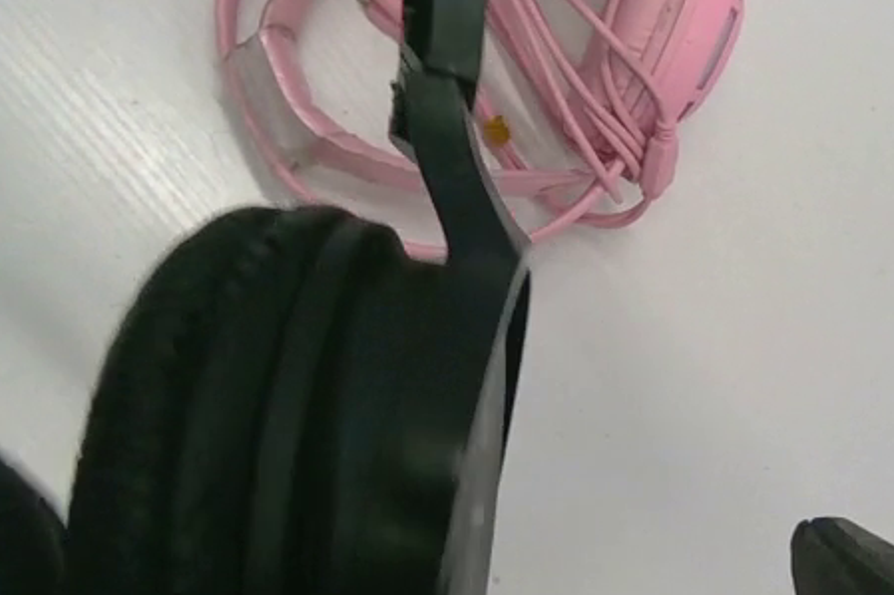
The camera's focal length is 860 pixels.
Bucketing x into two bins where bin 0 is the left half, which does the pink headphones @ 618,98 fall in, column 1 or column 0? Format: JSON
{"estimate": "column 1"}
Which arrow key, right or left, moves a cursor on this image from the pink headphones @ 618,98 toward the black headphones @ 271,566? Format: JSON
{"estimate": "left"}
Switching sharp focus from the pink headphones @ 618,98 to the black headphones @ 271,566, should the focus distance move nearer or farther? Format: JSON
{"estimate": "nearer"}
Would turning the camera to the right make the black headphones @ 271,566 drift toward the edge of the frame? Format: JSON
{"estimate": "yes"}
